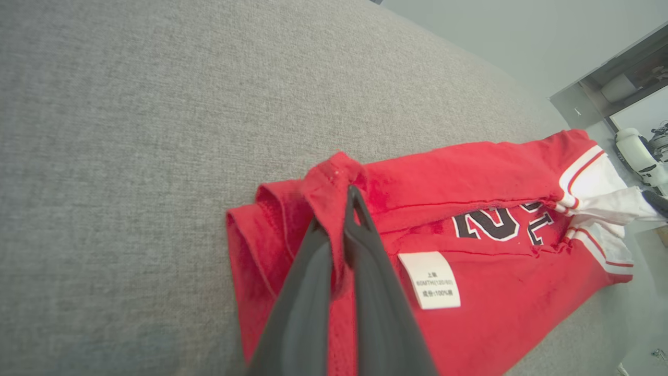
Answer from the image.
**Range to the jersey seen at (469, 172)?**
19.1 centimeters

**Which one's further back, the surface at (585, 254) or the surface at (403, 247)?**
The surface at (585, 254)

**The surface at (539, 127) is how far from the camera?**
37.9 centimeters

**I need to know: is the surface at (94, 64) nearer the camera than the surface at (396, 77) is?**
Yes

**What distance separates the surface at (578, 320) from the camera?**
22.3 centimeters

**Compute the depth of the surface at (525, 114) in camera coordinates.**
36.9 centimeters

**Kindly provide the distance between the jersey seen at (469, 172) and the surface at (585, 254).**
17.0 centimeters

